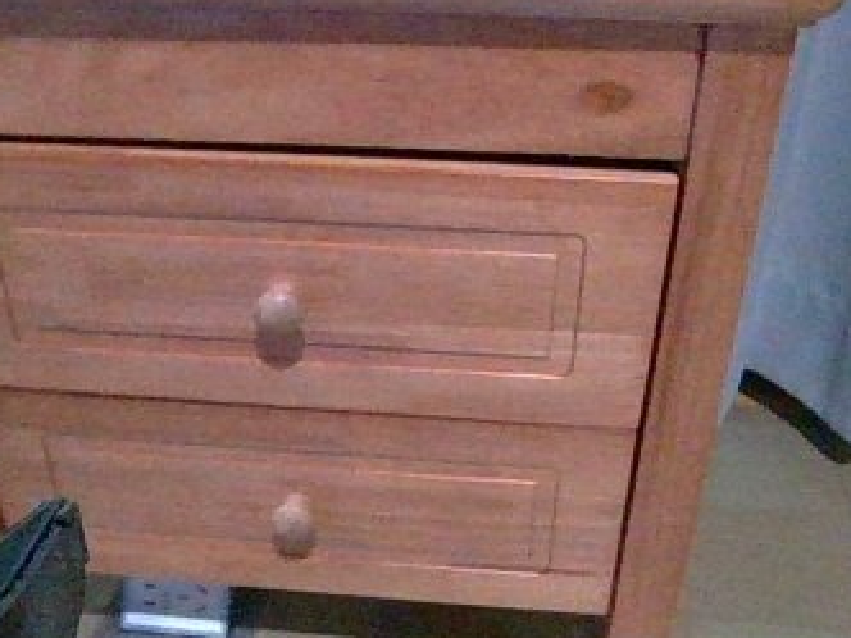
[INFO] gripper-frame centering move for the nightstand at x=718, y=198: 13 cm to the right / 12 cm down
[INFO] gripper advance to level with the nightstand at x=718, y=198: 36 cm
